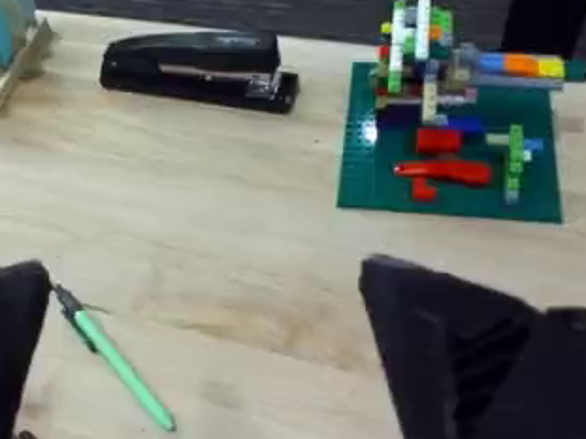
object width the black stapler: 0.06 m.
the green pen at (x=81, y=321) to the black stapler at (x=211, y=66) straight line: 0.24 m.
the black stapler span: 0.17 m.
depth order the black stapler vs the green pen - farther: The black stapler.
